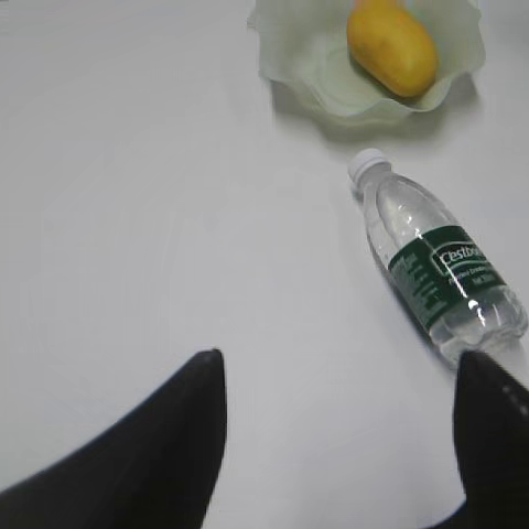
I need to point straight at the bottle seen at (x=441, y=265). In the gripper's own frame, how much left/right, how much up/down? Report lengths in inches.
Go 2.8 in to the right and 2.6 in down.
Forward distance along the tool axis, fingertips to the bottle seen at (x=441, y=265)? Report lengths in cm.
I'd say 22.1 cm.
